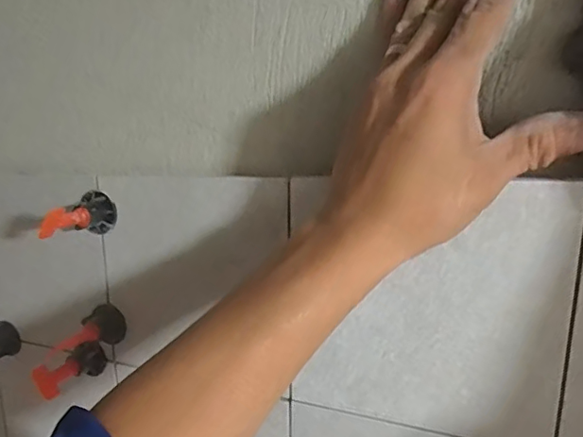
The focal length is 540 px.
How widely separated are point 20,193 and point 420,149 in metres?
0.324

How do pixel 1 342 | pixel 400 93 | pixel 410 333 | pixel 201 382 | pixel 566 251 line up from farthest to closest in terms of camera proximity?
1. pixel 1 342
2. pixel 410 333
3. pixel 566 251
4. pixel 400 93
5. pixel 201 382

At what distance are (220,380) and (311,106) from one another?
0.602 feet

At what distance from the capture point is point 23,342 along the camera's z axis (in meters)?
0.441

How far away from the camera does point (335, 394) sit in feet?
1.124

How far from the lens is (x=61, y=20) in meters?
0.387

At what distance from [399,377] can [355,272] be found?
106mm

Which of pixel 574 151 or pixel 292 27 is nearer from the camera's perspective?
pixel 574 151

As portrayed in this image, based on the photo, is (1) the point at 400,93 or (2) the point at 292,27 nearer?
(1) the point at 400,93

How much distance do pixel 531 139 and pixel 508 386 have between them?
13.2 centimetres

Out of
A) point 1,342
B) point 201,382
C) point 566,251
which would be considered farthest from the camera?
point 1,342

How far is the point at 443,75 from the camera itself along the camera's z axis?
0.249 metres

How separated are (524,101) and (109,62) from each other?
26.4 centimetres

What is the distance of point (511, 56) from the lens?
0.987ft

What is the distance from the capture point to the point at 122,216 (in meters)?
0.381

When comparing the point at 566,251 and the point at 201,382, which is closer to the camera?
the point at 201,382

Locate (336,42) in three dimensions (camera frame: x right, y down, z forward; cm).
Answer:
(2.3, -9.9, 32.9)

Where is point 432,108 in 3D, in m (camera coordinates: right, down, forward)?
(0.057, -0.046, 0.248)

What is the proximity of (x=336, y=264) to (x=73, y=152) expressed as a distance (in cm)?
25.0

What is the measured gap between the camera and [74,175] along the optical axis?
0.400m

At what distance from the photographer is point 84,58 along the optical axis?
0.387m

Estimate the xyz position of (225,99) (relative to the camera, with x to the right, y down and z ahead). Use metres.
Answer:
(-0.045, -0.076, 0.357)

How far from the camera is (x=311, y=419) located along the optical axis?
35.2 cm
